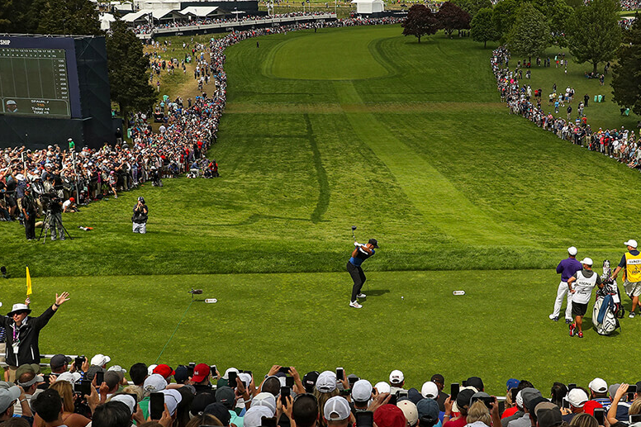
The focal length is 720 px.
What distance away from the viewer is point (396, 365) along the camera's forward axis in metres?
12.3

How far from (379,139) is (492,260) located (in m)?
30.5

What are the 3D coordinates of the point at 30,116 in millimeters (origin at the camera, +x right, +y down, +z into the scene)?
(-13774, -4622, 33524)

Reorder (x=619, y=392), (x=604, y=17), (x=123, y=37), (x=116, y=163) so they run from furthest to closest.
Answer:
(x=604, y=17) > (x=123, y=37) > (x=116, y=163) > (x=619, y=392)

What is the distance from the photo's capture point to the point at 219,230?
24.1 metres

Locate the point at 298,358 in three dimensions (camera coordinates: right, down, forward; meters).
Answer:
(-0.38, 2.52, 12.51)

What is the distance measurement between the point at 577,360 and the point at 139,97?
39515 millimetres

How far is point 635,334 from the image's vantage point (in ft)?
46.0

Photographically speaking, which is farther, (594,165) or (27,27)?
(27,27)

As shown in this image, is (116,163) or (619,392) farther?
(116,163)

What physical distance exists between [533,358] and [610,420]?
5149 millimetres

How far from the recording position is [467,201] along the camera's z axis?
32.0 m

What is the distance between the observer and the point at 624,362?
41.8 ft

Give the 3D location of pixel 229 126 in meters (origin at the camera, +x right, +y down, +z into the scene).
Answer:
(-6.81, -6.47, 53.15)

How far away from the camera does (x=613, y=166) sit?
3956 cm

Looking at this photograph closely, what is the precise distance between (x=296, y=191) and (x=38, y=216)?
13832 mm

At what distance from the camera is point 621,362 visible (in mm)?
12793

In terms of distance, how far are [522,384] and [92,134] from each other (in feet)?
92.1

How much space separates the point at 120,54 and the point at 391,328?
38.5 meters

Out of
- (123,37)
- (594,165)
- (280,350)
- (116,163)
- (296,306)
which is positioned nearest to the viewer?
(280,350)

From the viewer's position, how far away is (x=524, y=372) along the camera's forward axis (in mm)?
12221

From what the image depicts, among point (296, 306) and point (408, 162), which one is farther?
point (408, 162)

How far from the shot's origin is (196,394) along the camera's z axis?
8.21 m
